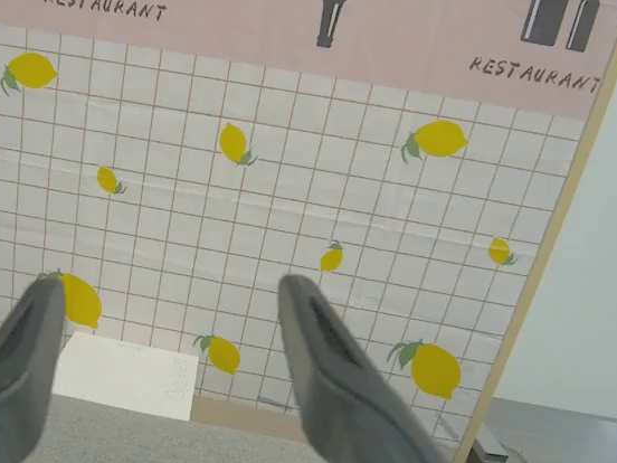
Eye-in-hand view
Measured from the camera, the closer of the point at x=535, y=201 and the point at x=539, y=449 is the point at x=535, y=201.
Measured from the camera, the closer of the point at x=481, y=461 and the point at x=163, y=45 is the point at x=163, y=45.
Measured from the camera, the closer of the point at x=613, y=345 and the point at x=114, y=117 is the point at x=114, y=117.
